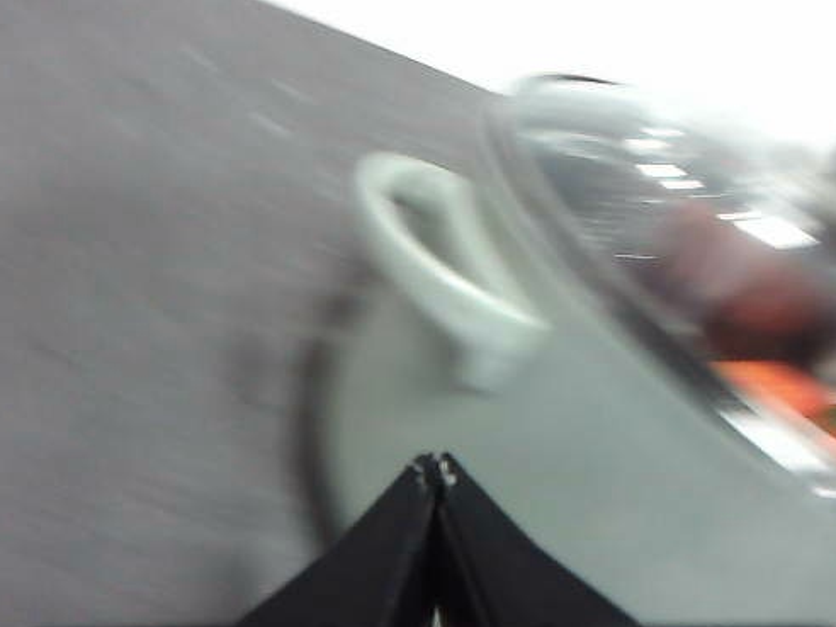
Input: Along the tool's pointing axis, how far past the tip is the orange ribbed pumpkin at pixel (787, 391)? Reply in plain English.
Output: Along where the gripper points, the separation between its tips and the orange ribbed pumpkin at pixel (787, 391) is 4.8 in.
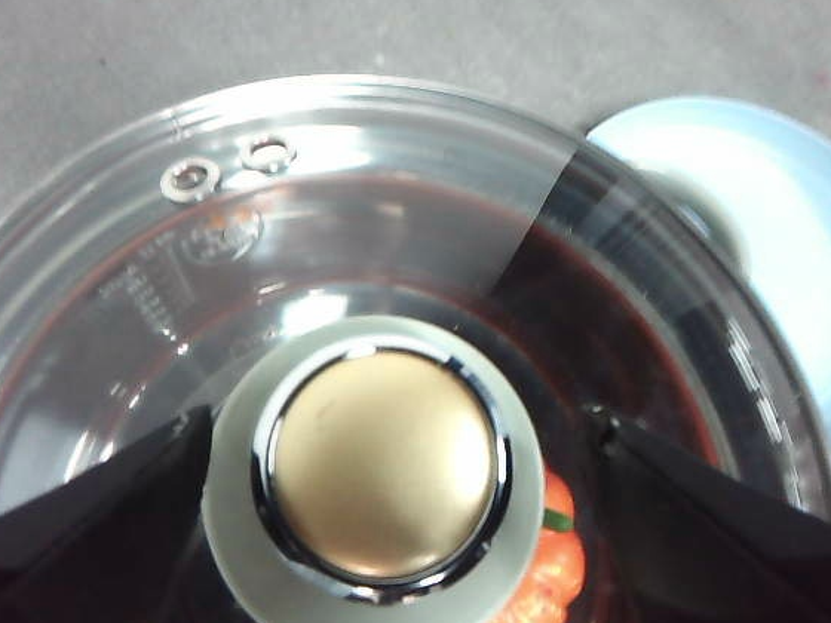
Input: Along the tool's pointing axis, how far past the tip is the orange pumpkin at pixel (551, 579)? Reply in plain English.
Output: Along where the gripper points, the separation between its tips and the orange pumpkin at pixel (551, 579) is 1.8 in.
